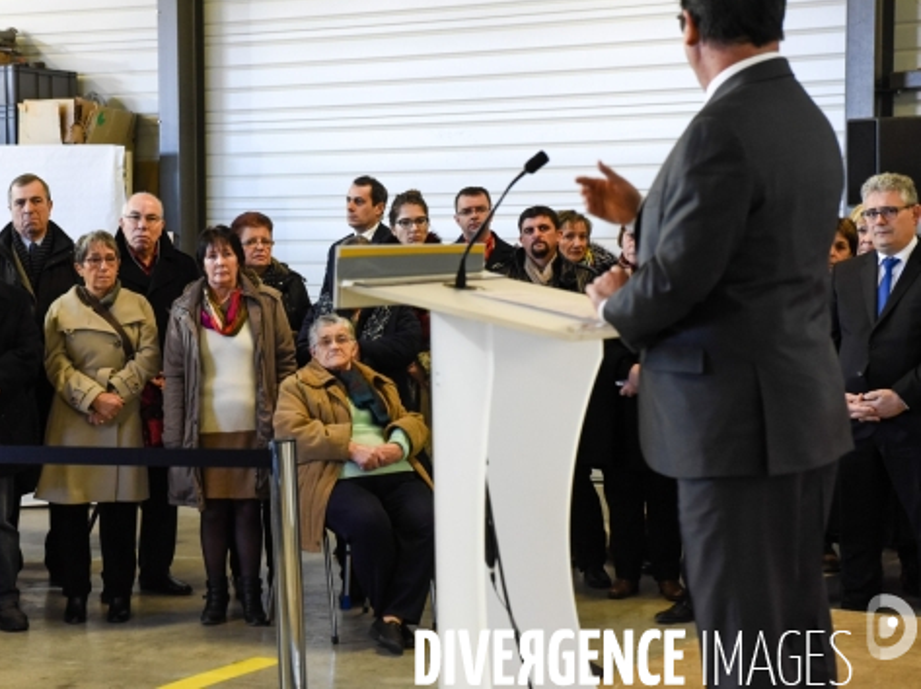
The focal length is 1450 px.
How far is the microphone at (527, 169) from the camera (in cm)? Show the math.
Edges: (542, 150), (454, 286)
Physical span across the view ≈ 30.7 cm
Span in the image = √((542 - 454)² + (286 - 150)²) = 162 px
Depth = focal length · physical span / span in the image = 1450 · 30.7 / 162 = 274.8 cm
